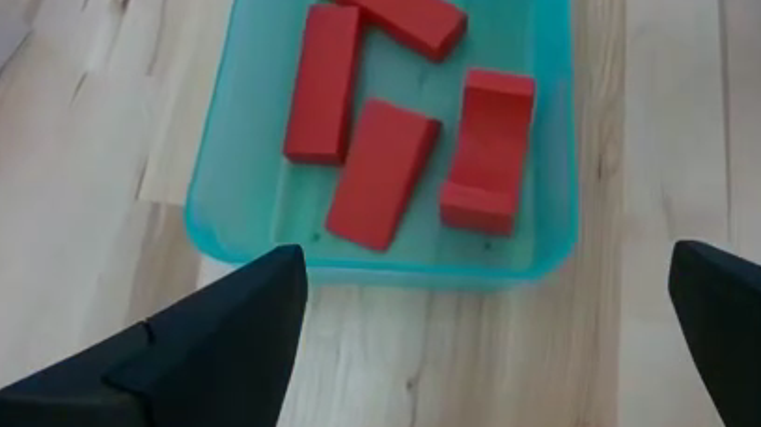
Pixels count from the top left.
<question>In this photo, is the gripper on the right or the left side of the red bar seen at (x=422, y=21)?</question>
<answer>right</answer>
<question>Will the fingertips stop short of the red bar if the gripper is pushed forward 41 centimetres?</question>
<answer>no</answer>
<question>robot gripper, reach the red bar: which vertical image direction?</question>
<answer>up</answer>
